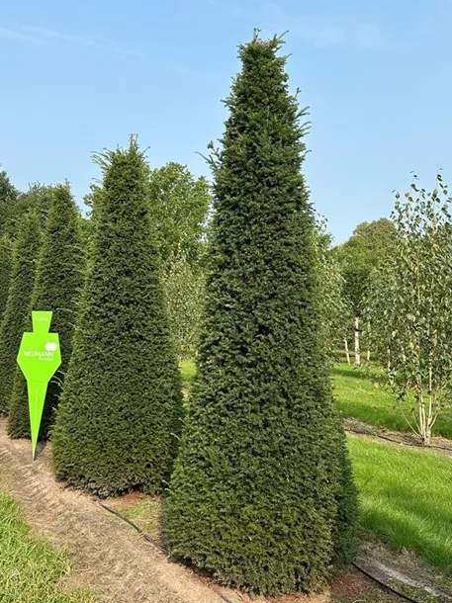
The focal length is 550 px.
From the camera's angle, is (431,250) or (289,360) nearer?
(289,360)

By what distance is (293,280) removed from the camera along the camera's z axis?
422 centimetres

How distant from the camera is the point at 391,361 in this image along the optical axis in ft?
35.2

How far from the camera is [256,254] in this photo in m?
4.21

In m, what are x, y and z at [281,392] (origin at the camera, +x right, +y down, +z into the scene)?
(0.41, 0.67, 4.11)

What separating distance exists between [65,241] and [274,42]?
19.0ft

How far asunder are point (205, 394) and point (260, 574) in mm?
1288

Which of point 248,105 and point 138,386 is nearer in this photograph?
point 248,105

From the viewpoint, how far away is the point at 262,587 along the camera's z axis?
398 centimetres

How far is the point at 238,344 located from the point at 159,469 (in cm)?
274

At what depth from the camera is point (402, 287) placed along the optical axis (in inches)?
407

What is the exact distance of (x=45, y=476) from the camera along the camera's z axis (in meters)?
7.02

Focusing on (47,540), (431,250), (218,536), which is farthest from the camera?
(431,250)

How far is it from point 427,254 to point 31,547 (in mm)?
8155

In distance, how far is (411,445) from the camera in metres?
10.3

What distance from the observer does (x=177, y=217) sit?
3726 cm

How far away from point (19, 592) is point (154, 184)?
34.1m

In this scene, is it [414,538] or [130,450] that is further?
[130,450]

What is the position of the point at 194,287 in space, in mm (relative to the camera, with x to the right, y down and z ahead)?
(-1127, -525, 19601)

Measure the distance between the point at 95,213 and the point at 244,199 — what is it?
310 centimetres

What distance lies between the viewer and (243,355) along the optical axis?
4.18 metres

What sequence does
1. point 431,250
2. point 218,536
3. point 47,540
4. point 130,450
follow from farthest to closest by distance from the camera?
point 431,250 → point 130,450 → point 47,540 → point 218,536

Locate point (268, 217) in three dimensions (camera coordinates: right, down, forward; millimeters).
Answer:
(331, -653, 4266)
